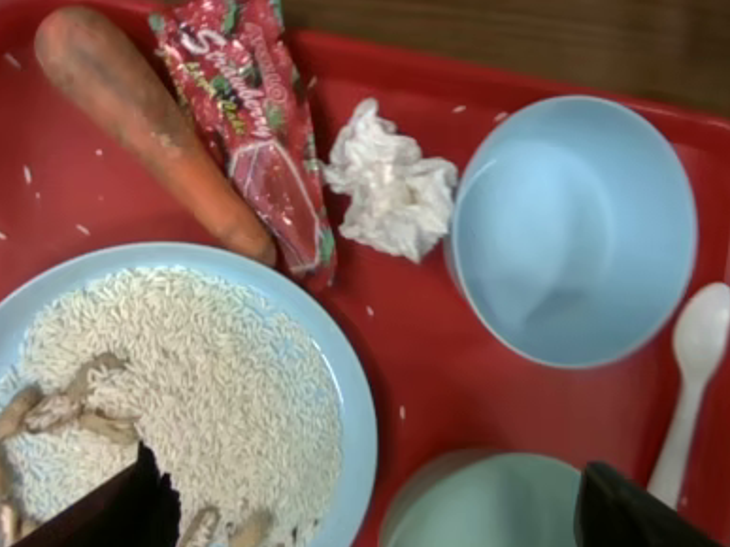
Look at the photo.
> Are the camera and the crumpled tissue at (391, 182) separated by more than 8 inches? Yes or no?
yes
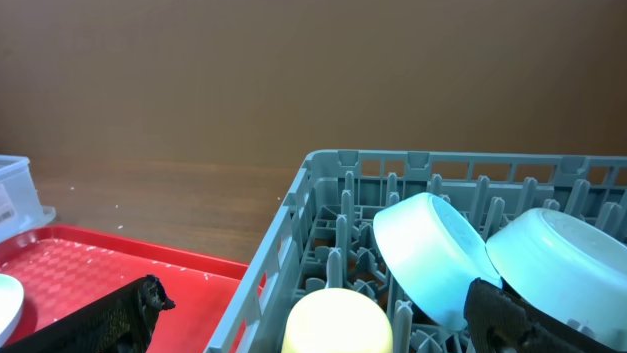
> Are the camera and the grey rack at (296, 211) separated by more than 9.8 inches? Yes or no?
yes
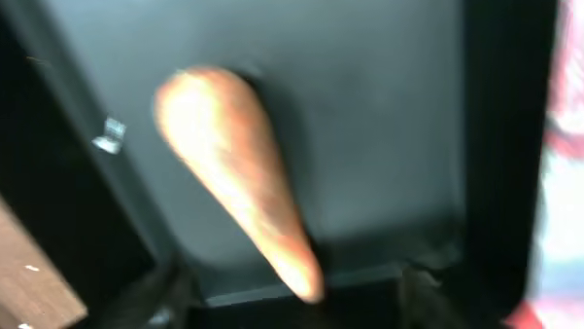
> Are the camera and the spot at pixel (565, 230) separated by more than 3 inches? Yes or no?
yes
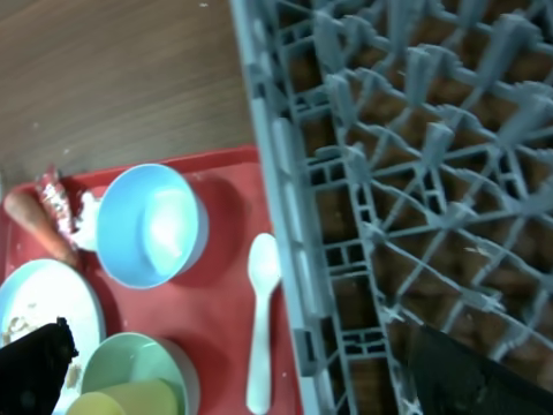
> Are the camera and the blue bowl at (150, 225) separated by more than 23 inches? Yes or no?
no
